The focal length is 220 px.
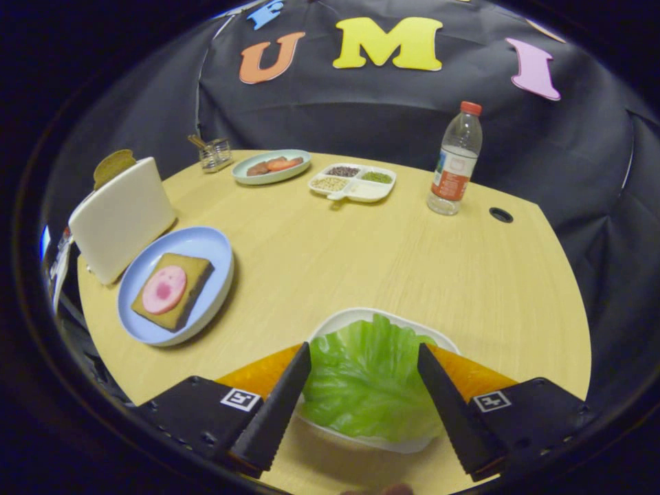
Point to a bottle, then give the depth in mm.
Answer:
(455, 162), 281 mm

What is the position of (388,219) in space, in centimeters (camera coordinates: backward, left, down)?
(-35.3, -9.5, -5.3)

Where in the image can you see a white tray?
[346, 319]

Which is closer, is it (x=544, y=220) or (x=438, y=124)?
(x=544, y=220)

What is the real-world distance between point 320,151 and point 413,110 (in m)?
0.37

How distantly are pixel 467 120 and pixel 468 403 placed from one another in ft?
1.23

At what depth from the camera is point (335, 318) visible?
0.20 metres

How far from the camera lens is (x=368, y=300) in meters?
0.23

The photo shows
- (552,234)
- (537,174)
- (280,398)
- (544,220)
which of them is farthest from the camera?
(537,174)

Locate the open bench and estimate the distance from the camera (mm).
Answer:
(368, 255), 286 mm

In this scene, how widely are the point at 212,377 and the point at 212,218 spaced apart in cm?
33.6

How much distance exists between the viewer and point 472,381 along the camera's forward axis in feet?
0.23

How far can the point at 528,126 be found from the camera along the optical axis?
340mm

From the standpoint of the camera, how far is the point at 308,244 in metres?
0.31

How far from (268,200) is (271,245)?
16.1 cm

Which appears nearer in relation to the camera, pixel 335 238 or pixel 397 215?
pixel 335 238

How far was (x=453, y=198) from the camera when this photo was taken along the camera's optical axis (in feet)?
1.08

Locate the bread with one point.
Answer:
[174,289]

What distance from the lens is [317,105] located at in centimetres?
60.9

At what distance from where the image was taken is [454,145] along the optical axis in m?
0.27

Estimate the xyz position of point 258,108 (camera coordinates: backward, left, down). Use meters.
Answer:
(-0.682, 0.326, -0.628)

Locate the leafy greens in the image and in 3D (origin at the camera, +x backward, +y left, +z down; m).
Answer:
(368,381), at (-0.120, -0.020, 0.102)

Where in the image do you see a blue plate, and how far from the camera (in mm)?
(202, 240), 305 mm
